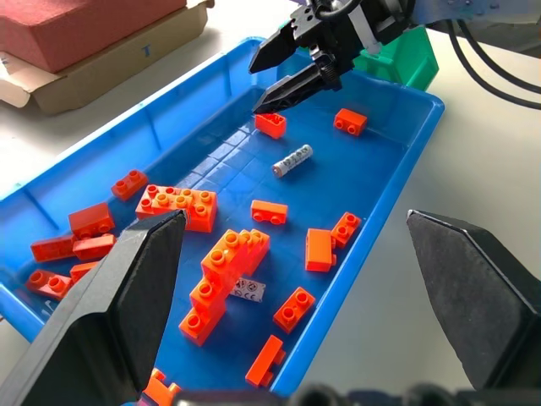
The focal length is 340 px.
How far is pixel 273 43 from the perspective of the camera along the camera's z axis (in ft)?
1.021

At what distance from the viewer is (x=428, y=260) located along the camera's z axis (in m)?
0.088

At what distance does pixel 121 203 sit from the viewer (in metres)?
0.290

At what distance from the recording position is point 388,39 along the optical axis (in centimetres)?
24.0

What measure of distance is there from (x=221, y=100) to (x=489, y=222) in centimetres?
29.4

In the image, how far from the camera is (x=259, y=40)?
1.213ft

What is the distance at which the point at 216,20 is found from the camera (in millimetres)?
549

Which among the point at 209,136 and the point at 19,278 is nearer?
the point at 19,278

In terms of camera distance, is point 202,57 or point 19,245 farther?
point 202,57

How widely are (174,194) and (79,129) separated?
0.571ft

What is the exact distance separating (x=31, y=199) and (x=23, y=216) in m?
0.014

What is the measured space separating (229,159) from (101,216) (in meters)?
0.129

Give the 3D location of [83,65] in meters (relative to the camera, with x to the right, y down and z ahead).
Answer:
(-0.208, -0.158, 0.370)

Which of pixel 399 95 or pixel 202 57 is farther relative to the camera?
pixel 202 57

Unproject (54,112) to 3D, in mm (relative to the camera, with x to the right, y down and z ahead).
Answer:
(-239, -104, 368)

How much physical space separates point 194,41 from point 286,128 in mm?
252

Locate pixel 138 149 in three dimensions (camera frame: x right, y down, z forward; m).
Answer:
(-0.117, -0.051, 0.299)

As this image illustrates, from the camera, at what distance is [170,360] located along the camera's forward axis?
216 mm

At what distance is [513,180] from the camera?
0.326m

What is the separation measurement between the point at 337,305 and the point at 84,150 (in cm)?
21.8

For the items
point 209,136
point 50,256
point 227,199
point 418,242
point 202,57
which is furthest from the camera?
point 202,57

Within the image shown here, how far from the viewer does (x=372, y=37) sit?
240 mm

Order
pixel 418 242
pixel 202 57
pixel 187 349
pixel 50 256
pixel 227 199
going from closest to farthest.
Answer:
pixel 418 242 → pixel 187 349 → pixel 50 256 → pixel 227 199 → pixel 202 57
